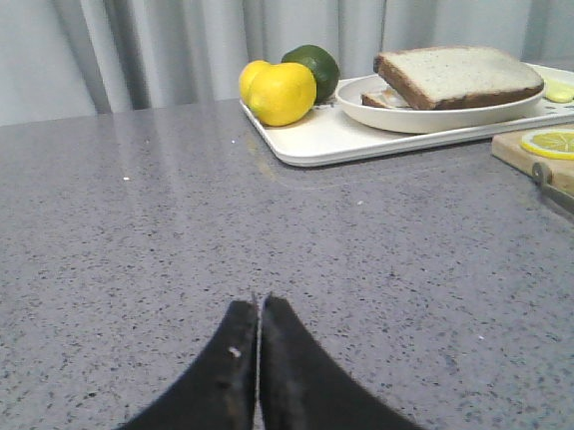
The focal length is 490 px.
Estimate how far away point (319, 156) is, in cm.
40.9
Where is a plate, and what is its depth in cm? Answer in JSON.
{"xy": [392, 120], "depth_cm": 45.0}
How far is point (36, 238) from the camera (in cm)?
35.1
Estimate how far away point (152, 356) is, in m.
0.225
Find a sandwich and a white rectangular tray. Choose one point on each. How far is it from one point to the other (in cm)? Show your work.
Sandwich: at (435, 77), depth ≈ 46.3 cm
White rectangular tray: at (326, 139), depth ≈ 48.8 cm
Offset in the image plane ≈ 11.2 cm
Depth offset = 48.8 - 46.3 = 2.5 cm
Distance = √(offset in the image plane² + depth offset²) = √(11.2² + 2.5²) = 11.5 cm
